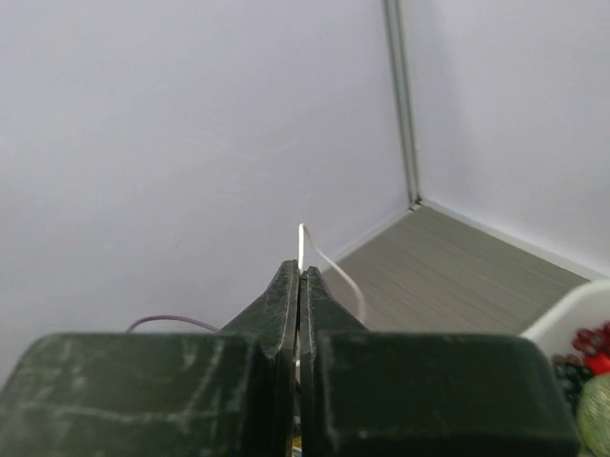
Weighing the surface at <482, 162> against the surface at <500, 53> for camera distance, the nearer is the surface at <500, 53>.
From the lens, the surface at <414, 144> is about 93.6 centimeters away.
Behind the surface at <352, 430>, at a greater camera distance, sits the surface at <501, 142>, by 69.6 centimeters.
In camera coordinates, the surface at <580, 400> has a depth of 46.5 centimeters.
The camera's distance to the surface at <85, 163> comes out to 59.9 centimeters.
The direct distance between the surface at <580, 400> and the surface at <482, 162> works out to 48.5 centimeters.
